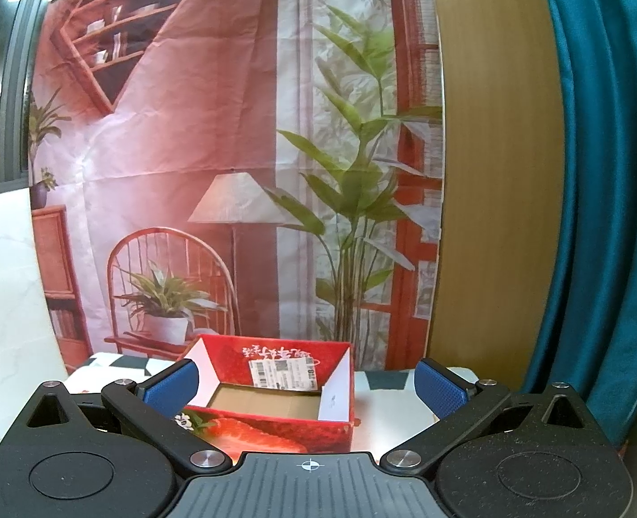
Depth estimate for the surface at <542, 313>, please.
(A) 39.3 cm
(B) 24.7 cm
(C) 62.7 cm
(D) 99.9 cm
C
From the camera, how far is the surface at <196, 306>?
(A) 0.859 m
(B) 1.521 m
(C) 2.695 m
A
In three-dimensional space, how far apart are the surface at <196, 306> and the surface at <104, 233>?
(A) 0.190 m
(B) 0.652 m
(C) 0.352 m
C
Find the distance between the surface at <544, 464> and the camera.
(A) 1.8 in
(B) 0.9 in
A
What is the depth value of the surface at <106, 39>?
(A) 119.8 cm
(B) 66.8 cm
B
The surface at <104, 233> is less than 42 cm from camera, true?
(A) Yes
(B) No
B
